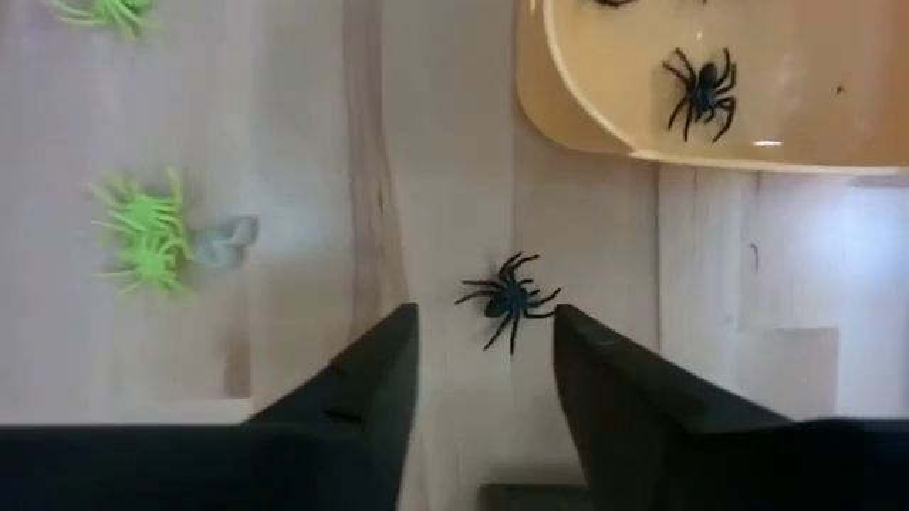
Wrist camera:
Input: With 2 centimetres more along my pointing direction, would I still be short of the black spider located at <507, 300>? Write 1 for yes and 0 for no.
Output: 1
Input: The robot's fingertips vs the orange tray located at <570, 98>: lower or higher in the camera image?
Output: lower
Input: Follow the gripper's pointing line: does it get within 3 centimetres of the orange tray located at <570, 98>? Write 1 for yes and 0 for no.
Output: 0
